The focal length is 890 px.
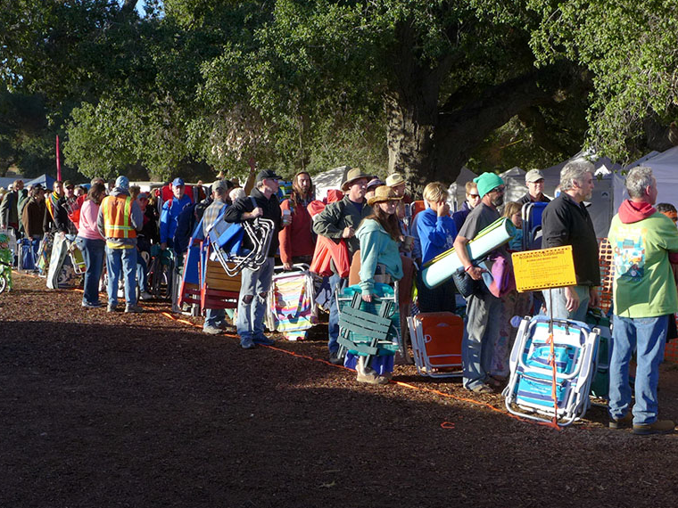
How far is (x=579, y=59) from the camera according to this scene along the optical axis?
15028 mm

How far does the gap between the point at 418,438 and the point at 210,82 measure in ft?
35.4

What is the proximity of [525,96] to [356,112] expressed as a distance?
149 inches

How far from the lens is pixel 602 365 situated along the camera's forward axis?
6.63 metres

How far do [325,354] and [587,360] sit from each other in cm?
345

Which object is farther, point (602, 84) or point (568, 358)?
point (602, 84)

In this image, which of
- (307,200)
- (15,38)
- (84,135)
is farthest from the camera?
(84,135)

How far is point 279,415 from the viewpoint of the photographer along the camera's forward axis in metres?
6.37

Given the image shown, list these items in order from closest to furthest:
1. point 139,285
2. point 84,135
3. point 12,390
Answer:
1. point 12,390
2. point 139,285
3. point 84,135

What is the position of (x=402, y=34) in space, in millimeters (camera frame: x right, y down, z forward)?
(1243, -4276, 17243)

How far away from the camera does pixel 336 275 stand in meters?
8.64

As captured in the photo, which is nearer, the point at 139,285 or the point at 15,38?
the point at 139,285

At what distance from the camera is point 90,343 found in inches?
364

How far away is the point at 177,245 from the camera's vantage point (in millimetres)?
11885

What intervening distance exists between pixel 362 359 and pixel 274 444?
199cm

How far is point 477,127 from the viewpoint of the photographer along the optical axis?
19413mm

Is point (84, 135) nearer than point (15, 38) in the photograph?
No

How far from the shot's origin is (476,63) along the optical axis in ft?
63.0

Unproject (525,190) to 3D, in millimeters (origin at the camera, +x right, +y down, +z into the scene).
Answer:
(4103, -1404, 19243)

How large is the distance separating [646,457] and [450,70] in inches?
634

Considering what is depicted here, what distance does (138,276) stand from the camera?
1265 cm

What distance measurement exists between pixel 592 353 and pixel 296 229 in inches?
186

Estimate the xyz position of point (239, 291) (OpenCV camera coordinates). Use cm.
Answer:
(-106, 41, 976)
